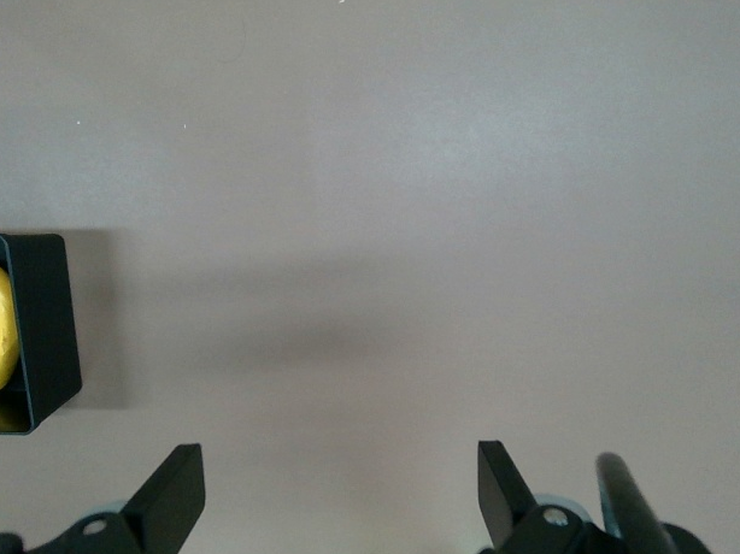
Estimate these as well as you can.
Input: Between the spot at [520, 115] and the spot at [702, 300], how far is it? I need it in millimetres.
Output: 323mm.
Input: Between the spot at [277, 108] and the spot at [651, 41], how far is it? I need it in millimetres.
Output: 438mm.
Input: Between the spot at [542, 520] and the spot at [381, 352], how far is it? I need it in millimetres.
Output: 511mm.
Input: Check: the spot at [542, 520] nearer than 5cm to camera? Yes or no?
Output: No.
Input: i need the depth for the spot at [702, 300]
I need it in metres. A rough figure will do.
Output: 0.57m.
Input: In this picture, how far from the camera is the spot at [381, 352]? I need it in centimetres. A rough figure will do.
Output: 61cm.
